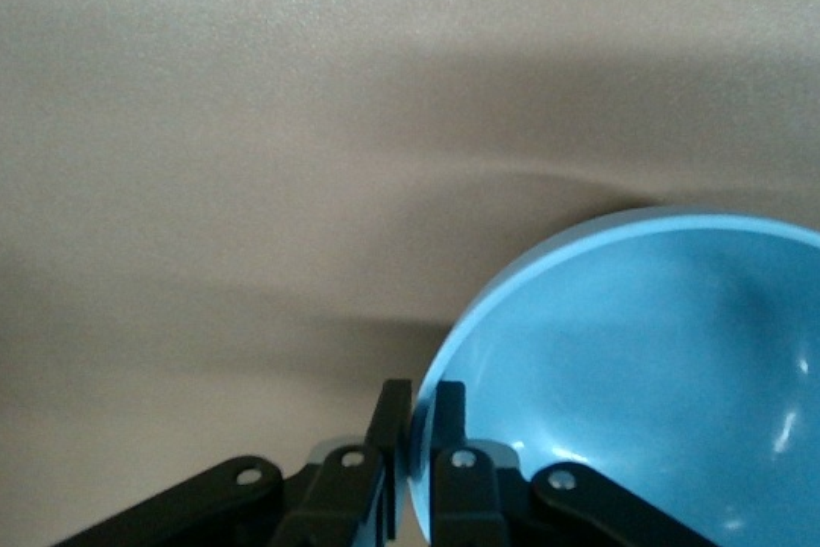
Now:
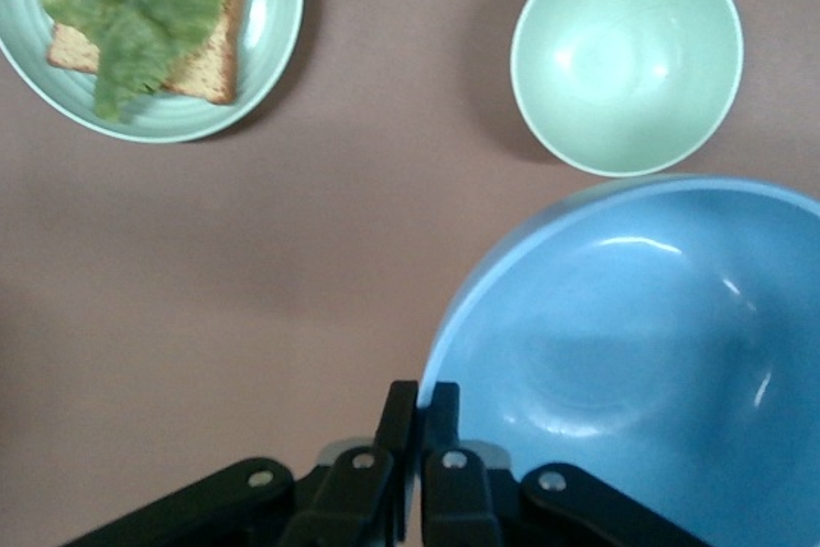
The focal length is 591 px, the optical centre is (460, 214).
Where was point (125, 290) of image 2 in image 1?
[226, 251]
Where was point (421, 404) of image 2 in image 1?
on the gripper
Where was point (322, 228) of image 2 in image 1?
[705, 86]
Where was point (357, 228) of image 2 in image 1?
[794, 83]
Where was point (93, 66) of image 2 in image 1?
out of view
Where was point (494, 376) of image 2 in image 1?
moved
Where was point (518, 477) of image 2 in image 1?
moved
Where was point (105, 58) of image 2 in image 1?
out of view
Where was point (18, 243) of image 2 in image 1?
out of view
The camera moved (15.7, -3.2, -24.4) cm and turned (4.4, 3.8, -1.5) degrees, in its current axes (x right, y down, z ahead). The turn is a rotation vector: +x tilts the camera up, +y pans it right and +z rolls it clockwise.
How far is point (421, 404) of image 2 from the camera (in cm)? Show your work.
Match in image 1: it moves with the camera, so can't triangulate
Estimated depth ~ 14.5 cm
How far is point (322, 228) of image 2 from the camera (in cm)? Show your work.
Match in image 1: (705, 86)
Lens distortion: small
Without the rotation = (705, 86) rotated by (-4.4, -3.8, 1.5) degrees = (660, 141)
Disparity in x = 660 - 322 = 338 px
Pixels from centre = 660 - 460 = 200 px
Depth = (focal length * move right - pixels from centre * move ahead) / disparity = (591 * 15.7 - 200 * (-24.4)) / 338 = (9278.7 - (-4880)) / 338 = 14158.7 / 338 = 41.9 cm
